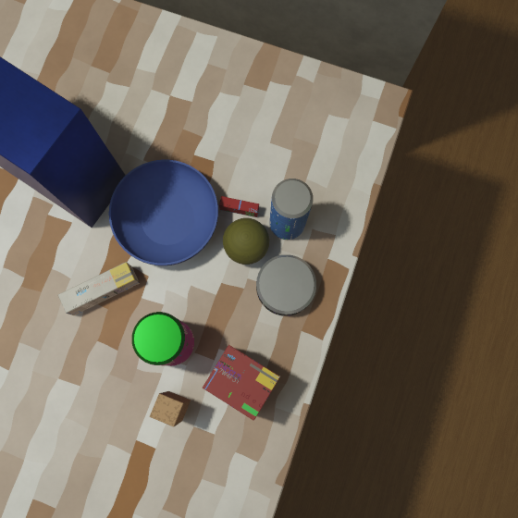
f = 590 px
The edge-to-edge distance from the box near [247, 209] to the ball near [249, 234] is 1.3 cm.
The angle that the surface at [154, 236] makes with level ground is 2°.
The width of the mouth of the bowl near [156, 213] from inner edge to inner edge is 14.9 cm.
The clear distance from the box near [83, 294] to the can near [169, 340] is 6.5 cm.
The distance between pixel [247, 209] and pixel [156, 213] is 13.7 cm.
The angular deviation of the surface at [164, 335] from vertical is 90°.
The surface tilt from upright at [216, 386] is 90°.
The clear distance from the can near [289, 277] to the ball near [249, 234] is 0.8 cm.
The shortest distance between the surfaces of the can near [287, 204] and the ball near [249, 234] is 1.0 cm.
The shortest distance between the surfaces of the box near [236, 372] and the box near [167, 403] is 3.0 cm.
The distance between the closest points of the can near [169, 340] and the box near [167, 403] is 3.5 cm.
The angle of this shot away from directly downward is 11°.
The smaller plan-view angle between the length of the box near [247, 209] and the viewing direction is 79°.
